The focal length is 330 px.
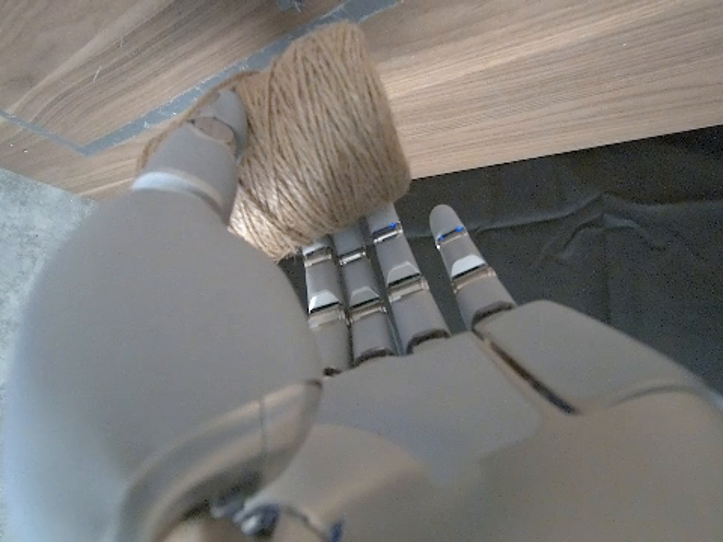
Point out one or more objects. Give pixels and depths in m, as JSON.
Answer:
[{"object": "spool", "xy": [312, 136], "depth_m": 0.113}]

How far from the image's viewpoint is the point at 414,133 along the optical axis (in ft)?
1.292

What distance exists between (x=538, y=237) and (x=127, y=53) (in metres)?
0.455

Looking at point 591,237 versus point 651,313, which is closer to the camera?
point 651,313

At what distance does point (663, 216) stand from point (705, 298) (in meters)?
0.080

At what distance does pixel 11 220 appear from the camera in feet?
1.800

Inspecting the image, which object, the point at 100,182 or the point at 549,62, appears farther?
the point at 100,182

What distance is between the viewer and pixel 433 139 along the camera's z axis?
404 mm

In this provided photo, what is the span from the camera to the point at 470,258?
0.143 m

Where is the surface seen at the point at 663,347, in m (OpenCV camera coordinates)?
(0.274, 0.065, 0.336)

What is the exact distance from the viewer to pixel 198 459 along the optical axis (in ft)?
0.131

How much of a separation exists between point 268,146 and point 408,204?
39.3 centimetres

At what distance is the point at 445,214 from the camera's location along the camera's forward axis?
17.3cm

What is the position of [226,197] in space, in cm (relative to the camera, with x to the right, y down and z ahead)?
(-3.4, -1.7, 8.1)

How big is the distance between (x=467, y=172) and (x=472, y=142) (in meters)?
0.061

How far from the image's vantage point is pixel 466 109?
0.353 meters

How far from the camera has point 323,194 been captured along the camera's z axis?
0.120 m
